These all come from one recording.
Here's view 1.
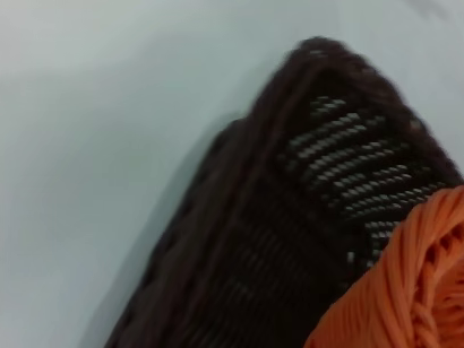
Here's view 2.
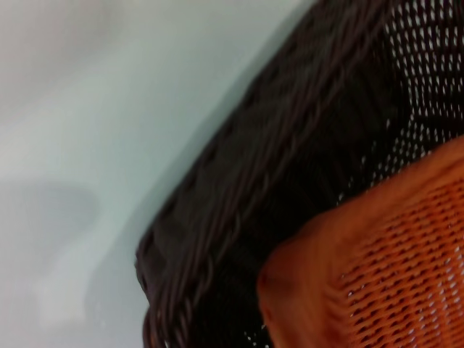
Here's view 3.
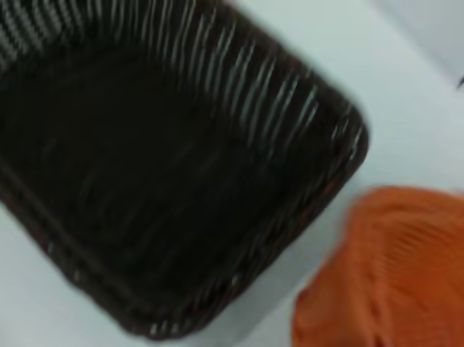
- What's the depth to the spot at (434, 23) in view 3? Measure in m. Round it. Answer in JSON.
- {"answer_m": 0.48}
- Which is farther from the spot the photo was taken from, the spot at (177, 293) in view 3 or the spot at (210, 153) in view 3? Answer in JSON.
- {"answer": "spot at (210, 153) in view 3"}
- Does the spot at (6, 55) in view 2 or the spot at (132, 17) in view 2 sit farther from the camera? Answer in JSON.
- {"answer": "spot at (132, 17) in view 2"}
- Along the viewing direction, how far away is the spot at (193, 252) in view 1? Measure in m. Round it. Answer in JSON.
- {"answer_m": 0.28}
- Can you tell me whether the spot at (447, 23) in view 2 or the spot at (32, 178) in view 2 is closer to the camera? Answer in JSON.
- {"answer": "spot at (32, 178) in view 2"}
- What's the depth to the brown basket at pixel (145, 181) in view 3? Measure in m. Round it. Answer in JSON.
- {"answer_m": 0.35}
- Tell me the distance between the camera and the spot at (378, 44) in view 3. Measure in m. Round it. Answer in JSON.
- {"answer_m": 0.48}
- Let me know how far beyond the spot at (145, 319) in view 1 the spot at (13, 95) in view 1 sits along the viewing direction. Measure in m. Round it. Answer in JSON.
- {"answer_m": 0.07}
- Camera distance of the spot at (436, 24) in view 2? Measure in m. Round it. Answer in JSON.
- {"answer_m": 0.31}
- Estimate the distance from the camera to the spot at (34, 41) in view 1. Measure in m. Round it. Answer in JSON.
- {"answer_m": 0.34}
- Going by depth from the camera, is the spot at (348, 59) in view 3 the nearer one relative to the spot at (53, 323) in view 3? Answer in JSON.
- {"answer": false}
